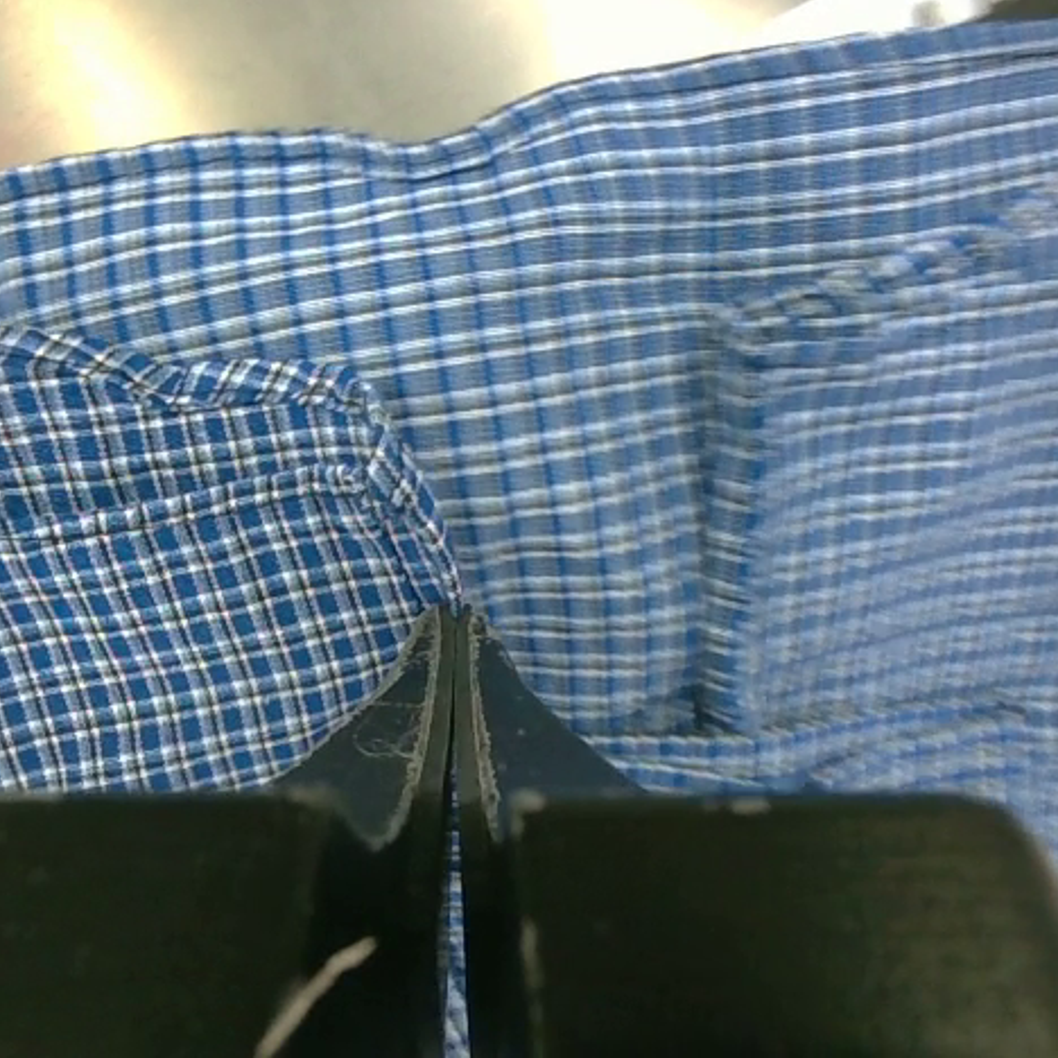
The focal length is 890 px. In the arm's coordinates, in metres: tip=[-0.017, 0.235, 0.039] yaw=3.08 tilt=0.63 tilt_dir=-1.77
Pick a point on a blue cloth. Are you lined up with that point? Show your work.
Blue cloth: pixel (765, 380)
Spot straight below the gripper: (447, 612)
Offset right in the image ≈ 0.054 m
Offset up in the image ≈ 0.042 m
Image right, in the arm's axes = (cos(yaw), sin(yaw)) = (cos(3.08), sin(3.08)) = (-0.998, 0.062)
Image up, in the arm's axes = (-sin(yaw), cos(yaw)) = (-0.062, -0.998)
Move = offset right · image right + offset up · image up = 0.054 · (-0.998, 0.062) + 0.042 · (-0.062, -0.998) = (-0.056, -0.039) m
Goal = tip + move = (-0.017, 0.235) + (-0.056, -0.039) = (-0.073, 0.196) m
Length of the move = √((-0.056)² + (-0.039)²) = 0.068 m
Lined up (within 0.02 m)? 0.068 ≥ 0.02, so no
